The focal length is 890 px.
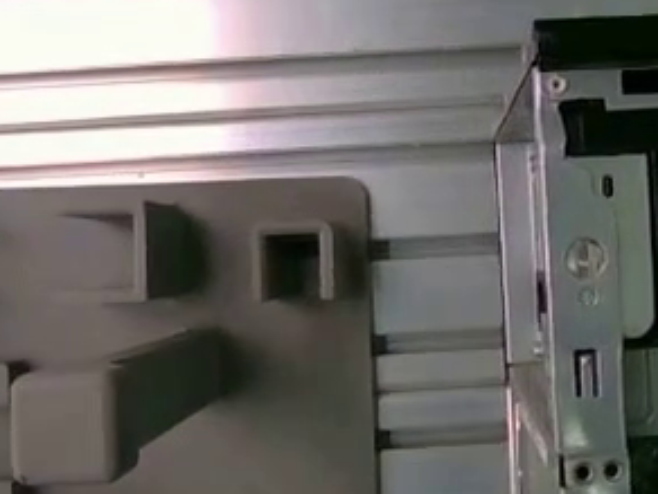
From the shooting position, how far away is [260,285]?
338 millimetres

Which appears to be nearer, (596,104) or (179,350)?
(596,104)

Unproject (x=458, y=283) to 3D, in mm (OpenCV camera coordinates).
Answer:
(55, 15, 373)

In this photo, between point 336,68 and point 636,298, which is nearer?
point 636,298

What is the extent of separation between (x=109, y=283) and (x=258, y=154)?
0.080 meters

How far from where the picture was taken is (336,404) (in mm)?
374

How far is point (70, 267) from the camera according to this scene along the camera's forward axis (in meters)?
0.387

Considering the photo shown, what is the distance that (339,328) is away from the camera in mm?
374

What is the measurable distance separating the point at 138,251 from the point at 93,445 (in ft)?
0.379

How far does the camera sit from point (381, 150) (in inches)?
14.86

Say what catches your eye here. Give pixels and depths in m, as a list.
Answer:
- grey fixture block (102, 418): 0.241 m

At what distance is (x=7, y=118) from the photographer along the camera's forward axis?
399mm

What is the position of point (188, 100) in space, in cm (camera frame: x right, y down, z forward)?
(-5.8, -6.2, 38.8)

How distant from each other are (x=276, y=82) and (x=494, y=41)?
0.094 metres

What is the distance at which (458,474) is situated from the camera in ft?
1.221

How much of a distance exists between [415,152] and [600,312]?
0.186 m

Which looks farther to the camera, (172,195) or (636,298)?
(172,195)

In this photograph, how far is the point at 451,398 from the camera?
0.373m
